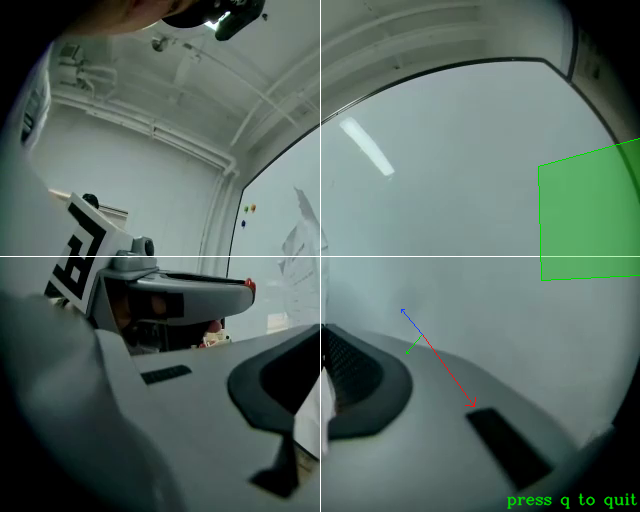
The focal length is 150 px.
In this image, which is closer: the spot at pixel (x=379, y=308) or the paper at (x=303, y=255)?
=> the paper at (x=303, y=255)
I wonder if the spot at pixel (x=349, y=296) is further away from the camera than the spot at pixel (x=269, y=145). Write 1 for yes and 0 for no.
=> 0
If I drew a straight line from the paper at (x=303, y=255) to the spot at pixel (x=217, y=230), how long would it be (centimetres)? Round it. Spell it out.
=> two hundred forty-six centimetres
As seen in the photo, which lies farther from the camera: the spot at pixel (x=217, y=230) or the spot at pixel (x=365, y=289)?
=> the spot at pixel (x=217, y=230)
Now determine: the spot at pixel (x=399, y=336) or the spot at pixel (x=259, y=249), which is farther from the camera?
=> the spot at pixel (x=259, y=249)
